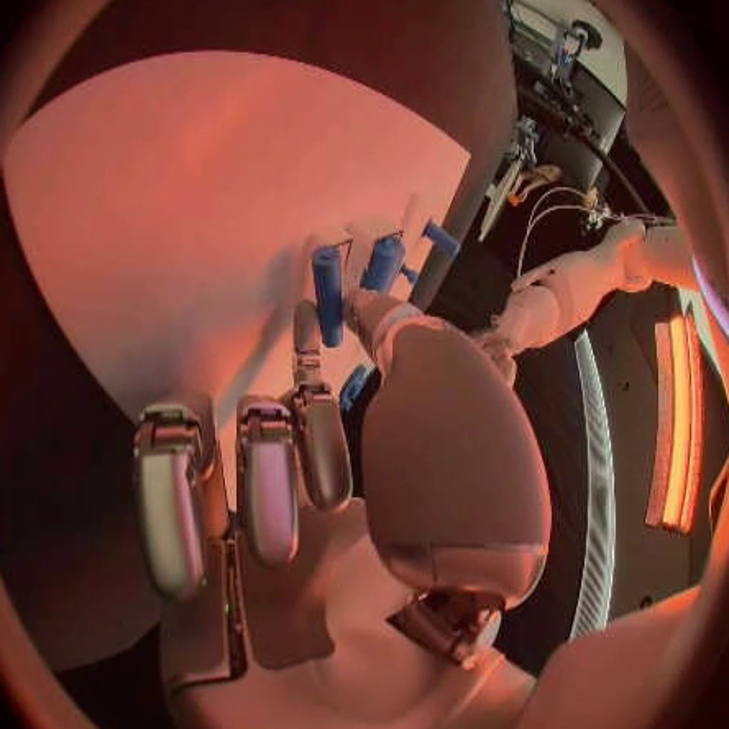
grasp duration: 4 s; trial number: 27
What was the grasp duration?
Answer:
The grasp duration was 4 s.
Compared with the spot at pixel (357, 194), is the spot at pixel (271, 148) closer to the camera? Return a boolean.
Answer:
True
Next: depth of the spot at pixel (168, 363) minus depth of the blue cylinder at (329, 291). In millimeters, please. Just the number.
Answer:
-56
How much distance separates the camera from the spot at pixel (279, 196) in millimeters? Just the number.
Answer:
81
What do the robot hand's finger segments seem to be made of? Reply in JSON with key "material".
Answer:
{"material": "metal or hard plastic"}
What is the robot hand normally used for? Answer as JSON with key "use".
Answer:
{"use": "grasping and handling objects"}
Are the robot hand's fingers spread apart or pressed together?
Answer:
The robot hand's fingers are spread apart, with gaps between them.
